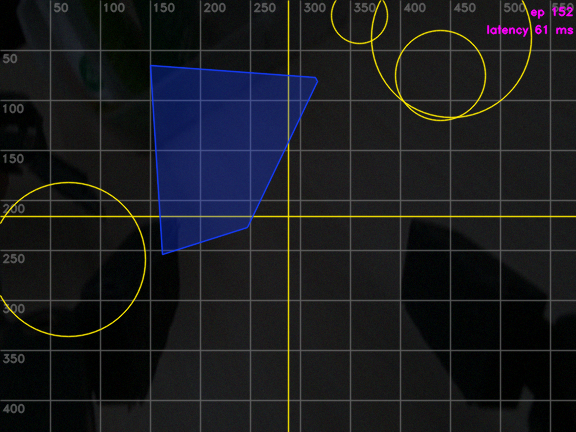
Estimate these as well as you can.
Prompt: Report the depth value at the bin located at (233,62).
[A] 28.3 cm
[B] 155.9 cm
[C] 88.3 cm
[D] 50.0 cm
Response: [A] 28.3 cm

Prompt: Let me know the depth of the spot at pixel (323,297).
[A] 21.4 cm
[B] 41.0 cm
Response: [A] 21.4 cm

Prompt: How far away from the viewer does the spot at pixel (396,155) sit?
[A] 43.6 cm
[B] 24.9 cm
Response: [B] 24.9 cm

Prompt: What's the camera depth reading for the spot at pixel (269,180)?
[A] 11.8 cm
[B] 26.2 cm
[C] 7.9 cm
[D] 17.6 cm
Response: [B] 26.2 cm

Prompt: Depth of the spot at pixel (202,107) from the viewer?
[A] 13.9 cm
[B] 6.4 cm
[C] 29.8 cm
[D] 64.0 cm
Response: [C] 29.8 cm

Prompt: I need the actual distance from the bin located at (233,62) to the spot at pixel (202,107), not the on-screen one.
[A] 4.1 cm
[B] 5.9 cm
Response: [A] 4.1 cm

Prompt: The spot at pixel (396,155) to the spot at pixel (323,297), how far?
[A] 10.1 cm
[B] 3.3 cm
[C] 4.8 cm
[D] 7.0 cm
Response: [A] 10.1 cm

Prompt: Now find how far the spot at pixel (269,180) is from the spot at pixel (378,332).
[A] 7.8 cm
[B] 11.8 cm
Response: [B] 11.8 cm

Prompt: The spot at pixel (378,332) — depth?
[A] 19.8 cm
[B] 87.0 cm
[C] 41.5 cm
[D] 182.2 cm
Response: [A] 19.8 cm

